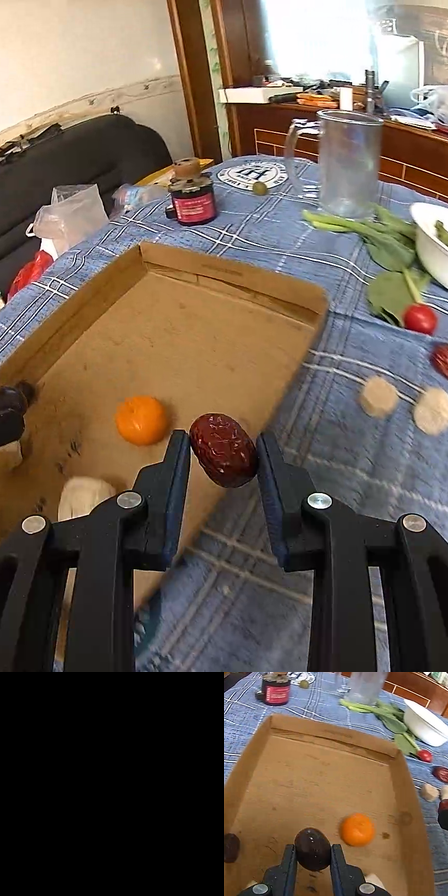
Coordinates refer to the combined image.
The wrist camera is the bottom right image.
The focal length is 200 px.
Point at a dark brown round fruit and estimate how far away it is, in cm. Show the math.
Position in the image: (313, 849)
Endpoints: (309, 827), (317, 871)
Apparent span = sqrt((317 - 309)**2 + (871 - 827)**2) = 45 px
Physical span ~ 2.7 cm
Depth = focal length * physical span / apparent span = 200 * 2.7 / 45 = 12.0 cm
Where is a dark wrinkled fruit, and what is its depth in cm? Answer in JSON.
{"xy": [228, 848], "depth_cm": 16.1}
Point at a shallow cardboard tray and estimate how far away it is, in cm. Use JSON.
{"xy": [321, 761], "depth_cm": 27.5}
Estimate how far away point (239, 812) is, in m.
0.201
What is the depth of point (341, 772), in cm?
26.9
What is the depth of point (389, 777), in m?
0.288
